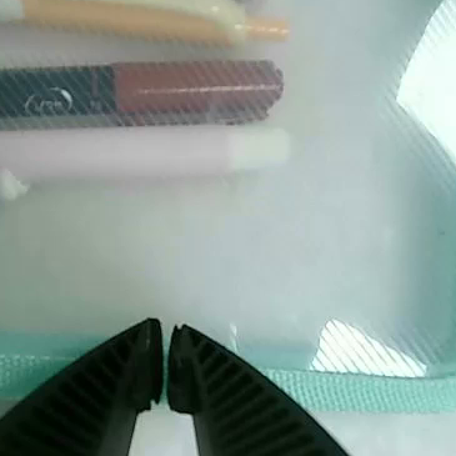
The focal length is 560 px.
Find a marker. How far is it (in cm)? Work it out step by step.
Location: (11, 163)
Edge pixels: (36, 131), (38, 185)
Span in the image = √((38 − 36)² + (185 − 131)²) = 54 px
True span ≈ 1.4 cm
Depth = focal length × true span ÷ span in the image = 560 × 1.4 ÷ 54 = 14.5 cm
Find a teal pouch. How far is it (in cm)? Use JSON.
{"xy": [361, 269], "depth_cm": 17.0}
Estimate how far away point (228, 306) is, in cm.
16.3
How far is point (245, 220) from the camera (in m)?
0.164
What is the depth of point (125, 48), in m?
0.159
